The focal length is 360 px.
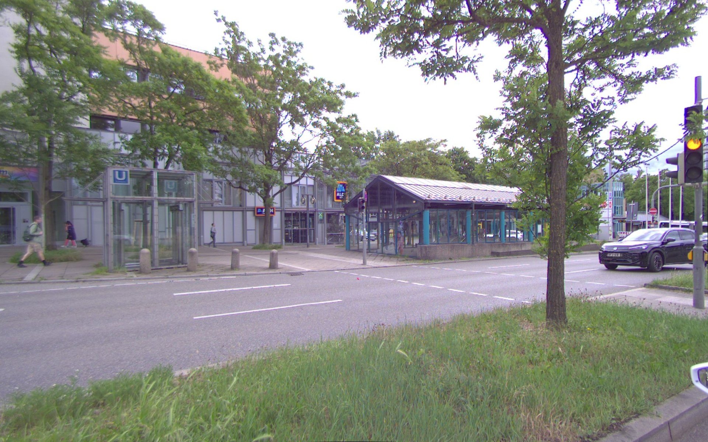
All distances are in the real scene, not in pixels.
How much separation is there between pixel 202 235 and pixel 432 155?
2196 cm

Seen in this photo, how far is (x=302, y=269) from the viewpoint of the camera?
45.3 feet

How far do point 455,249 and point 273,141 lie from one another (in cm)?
1338

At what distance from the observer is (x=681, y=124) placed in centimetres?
382

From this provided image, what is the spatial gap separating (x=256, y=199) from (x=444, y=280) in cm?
2276

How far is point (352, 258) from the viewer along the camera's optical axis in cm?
1774

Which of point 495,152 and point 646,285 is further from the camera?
point 646,285

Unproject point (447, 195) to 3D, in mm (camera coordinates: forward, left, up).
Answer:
(20323, -5101, 1525)

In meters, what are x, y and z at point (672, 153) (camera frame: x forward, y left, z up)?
(6.96, -6.05, 1.29)

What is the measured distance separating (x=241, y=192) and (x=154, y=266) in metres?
17.1

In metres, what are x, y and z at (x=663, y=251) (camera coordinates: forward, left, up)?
(13.34, -11.26, -0.99)

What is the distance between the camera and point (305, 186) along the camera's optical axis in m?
32.9

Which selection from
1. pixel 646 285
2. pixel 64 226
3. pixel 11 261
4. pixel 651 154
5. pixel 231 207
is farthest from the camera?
pixel 231 207

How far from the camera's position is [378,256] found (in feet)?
61.6

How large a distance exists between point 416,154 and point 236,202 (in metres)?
15.3

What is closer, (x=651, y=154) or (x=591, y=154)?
(x=651, y=154)

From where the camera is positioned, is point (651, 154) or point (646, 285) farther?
point (646, 285)

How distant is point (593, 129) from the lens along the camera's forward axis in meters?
4.28

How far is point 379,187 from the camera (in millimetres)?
23145

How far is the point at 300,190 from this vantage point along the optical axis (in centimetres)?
3285

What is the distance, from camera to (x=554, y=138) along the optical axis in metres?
4.22

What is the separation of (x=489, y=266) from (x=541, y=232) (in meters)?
10.0

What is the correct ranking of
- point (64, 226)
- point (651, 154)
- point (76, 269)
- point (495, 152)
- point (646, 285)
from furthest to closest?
point (64, 226), point (76, 269), point (646, 285), point (495, 152), point (651, 154)
